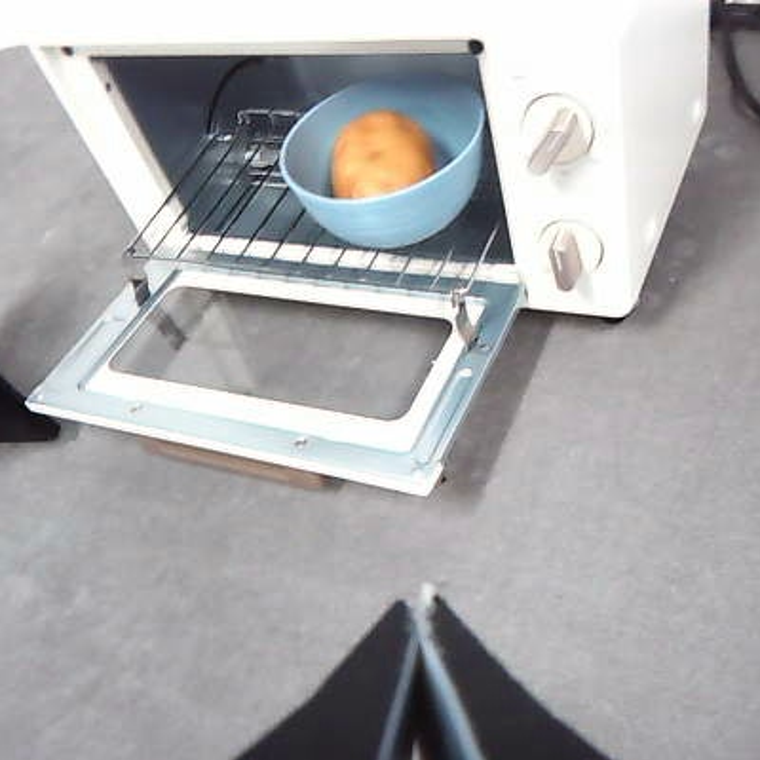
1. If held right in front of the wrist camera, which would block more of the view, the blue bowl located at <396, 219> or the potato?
the blue bowl
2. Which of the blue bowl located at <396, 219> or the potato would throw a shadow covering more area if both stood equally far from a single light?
the blue bowl
